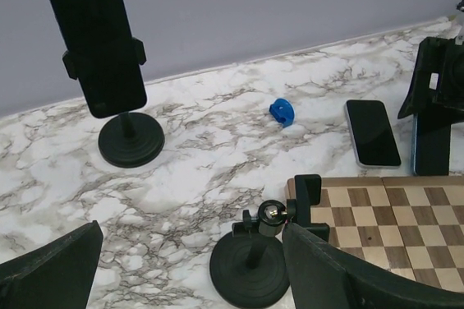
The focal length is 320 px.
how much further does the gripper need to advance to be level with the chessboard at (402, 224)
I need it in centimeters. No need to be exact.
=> about 17 cm
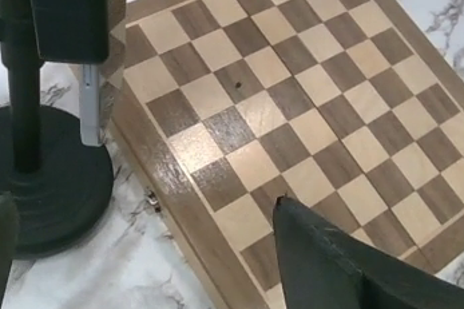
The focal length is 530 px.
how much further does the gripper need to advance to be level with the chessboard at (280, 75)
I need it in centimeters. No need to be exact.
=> about 22 cm
